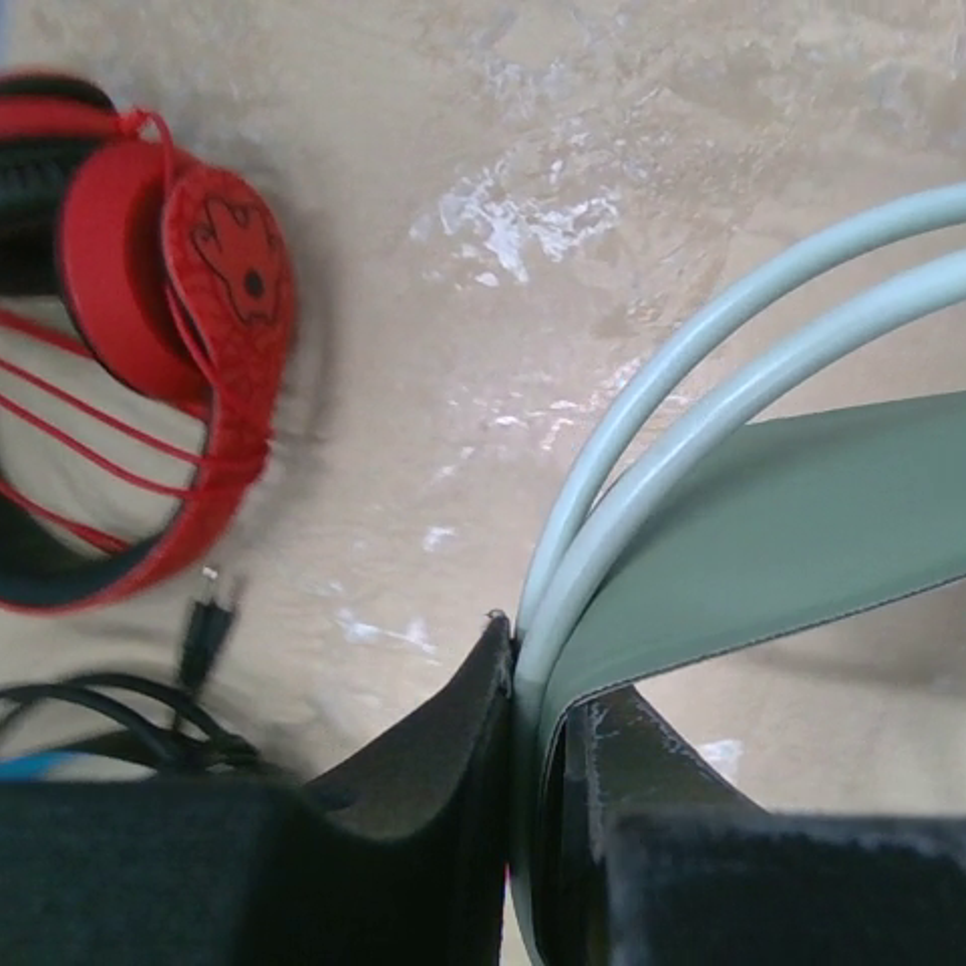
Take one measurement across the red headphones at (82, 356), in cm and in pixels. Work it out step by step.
Actual size ≈ 17.0 cm
Edges: (7, 76), (144, 587)
Size in the image = √((144 − 7)² + (587 − 76)²) = 529 px
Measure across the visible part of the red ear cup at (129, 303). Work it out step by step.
Actual size ≈ 7.5 cm
Edges: (100, 149), (146, 393)
Size in the image = √((146 − 100)² + (393 − 149)²) = 248 px
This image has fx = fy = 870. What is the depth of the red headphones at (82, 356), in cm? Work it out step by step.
Distance from the camera = focal length × actual size / size in the image = 870 × 17.0 / 529 = 28.0 cm
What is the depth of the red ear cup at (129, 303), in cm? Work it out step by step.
Distance from the camera = focal length × actual size / size in the image = 870 × 7.5 / 248 = 26.3 cm
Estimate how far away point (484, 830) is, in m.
0.097
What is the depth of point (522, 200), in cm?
31.9
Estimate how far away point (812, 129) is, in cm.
30.3
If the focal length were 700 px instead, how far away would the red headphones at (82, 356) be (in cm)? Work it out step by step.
Distance from the camera = focal length × actual size / size in the image = 700 × 17.0 / 529 = 22.5 cm
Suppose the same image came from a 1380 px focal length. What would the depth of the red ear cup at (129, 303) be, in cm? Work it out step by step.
Distance from the camera = focal length × actual size / size in the image = 1380 × 7.5 / 248 = 41.7 cm
